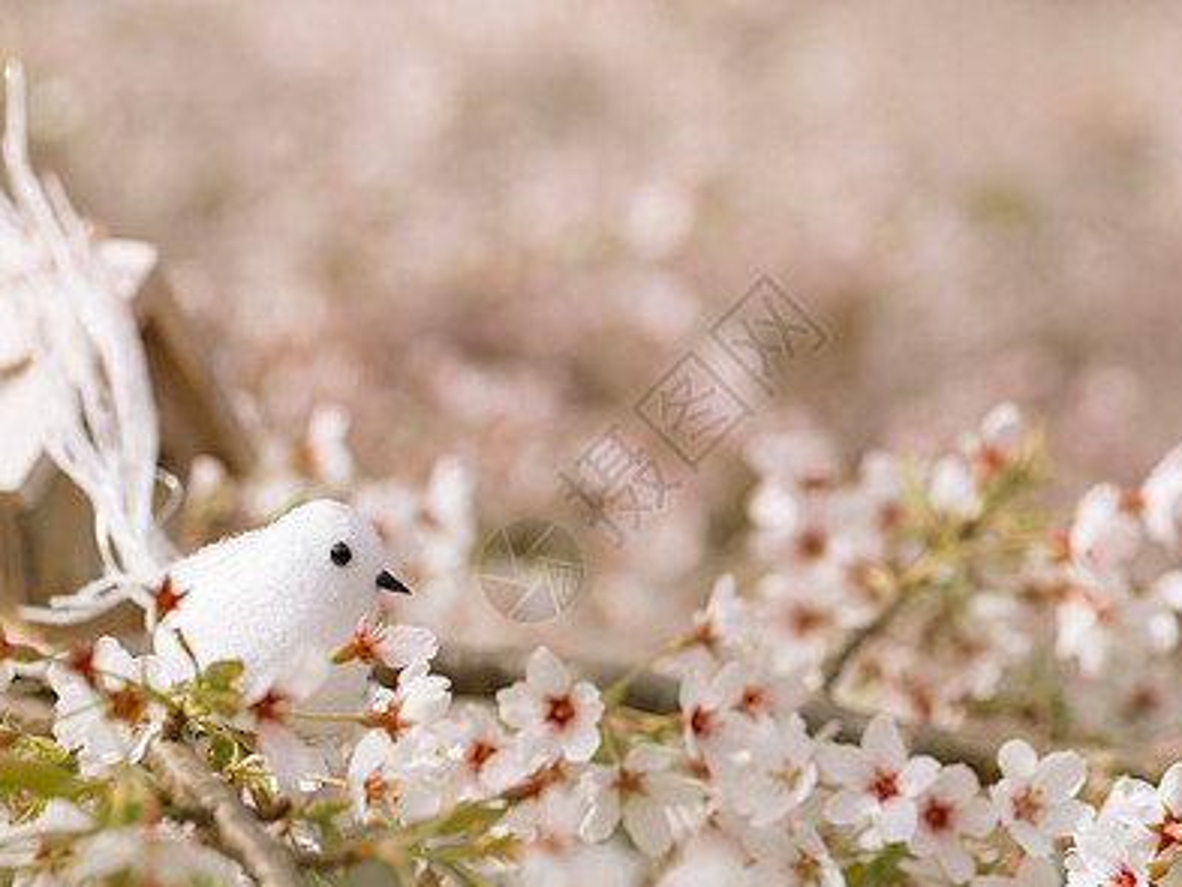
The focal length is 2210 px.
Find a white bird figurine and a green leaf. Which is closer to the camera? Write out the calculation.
White bird figurine: pixel (281, 599), depth ≈ 66.1 cm
Green leaf: pixel (40, 780), depth ≈ 57.9 cm
Compare the depths: 57.9 < 66.1
Closer: green leaf
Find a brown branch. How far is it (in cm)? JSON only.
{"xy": [852, 726], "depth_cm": 76.7}
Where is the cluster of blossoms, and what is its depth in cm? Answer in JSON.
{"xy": [966, 578], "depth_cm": 86.1}
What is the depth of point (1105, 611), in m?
0.818
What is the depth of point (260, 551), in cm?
67.3
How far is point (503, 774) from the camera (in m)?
0.637
